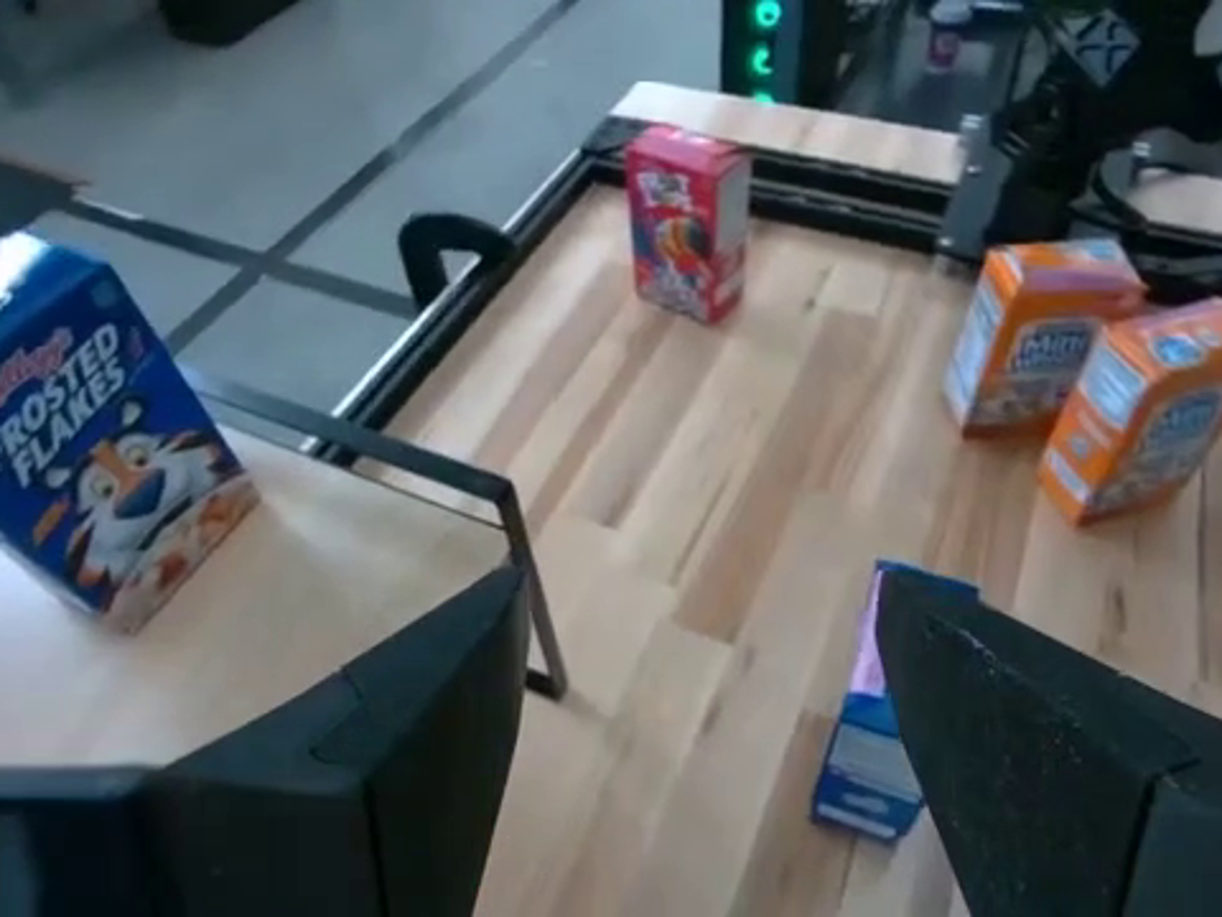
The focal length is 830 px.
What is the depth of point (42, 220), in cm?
238.5
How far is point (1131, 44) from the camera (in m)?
0.490
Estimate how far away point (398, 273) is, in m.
2.125
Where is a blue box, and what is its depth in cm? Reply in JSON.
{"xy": [869, 793], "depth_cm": 33.5}
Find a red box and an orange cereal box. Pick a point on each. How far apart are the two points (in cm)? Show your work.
Red box: at (688, 169), depth: about 53.1 cm
Orange cereal box: at (1060, 289), depth: about 43.8 cm
Difference in the image plane: about 21.6 cm
Depth difference = 53.1 - 43.8 = 9.3 cm
Straight-line distance = sqrt(difference in the image plane^2 + depth difference^2) = sqrt(21.6^2 + 9.3^2) = 23.5 cm
